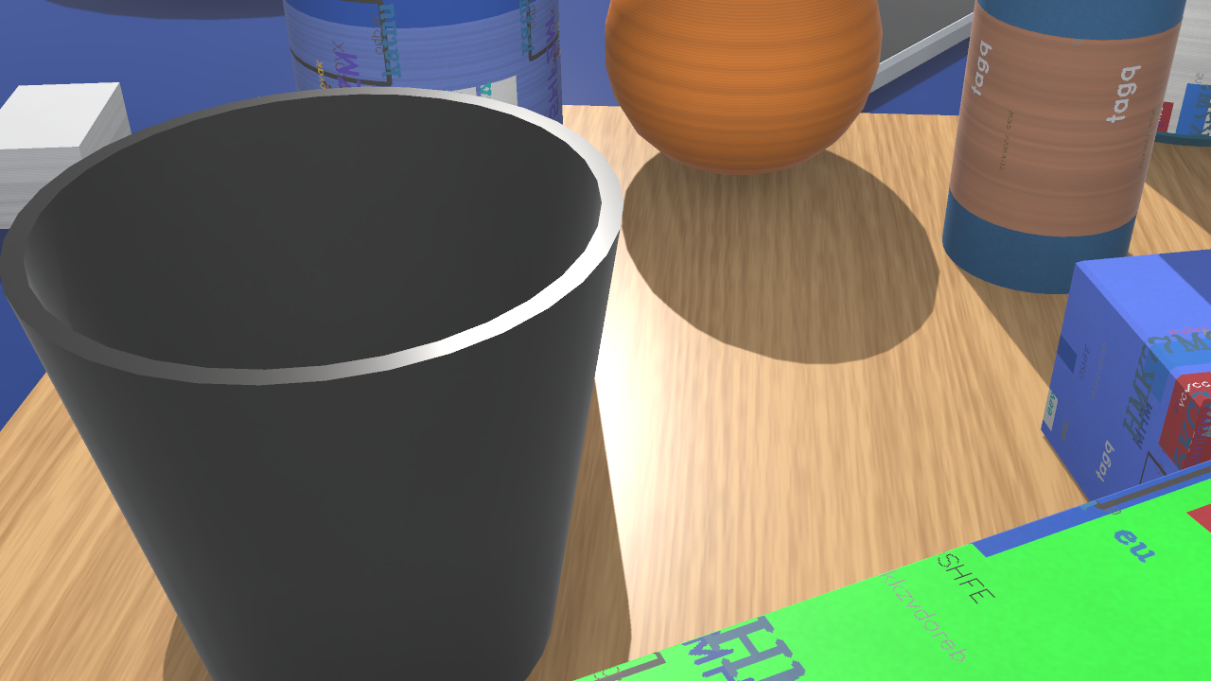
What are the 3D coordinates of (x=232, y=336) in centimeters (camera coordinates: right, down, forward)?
(-6.1, -0.1, 22.0)

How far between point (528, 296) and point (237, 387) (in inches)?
2.88

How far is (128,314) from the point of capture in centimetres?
20.1

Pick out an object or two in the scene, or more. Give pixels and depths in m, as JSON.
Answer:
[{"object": "block", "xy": [53, 135], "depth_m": 0.335}]

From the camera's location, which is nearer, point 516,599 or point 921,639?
point 921,639

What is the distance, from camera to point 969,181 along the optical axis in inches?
11.96

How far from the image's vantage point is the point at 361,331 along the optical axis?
0.230 m

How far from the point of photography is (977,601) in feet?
0.431

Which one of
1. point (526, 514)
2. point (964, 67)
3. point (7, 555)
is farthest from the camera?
point (964, 67)

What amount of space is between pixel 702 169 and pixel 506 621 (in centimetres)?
17.6

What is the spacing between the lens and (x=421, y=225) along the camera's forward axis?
0.727ft

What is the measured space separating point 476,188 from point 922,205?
162mm

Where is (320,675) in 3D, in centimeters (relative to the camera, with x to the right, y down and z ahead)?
(-4.0, 4.7, 18.7)

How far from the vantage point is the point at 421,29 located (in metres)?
0.297

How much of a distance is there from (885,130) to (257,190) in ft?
0.700

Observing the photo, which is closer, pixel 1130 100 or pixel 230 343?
pixel 230 343

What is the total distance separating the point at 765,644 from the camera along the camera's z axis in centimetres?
12.7

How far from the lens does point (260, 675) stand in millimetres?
190
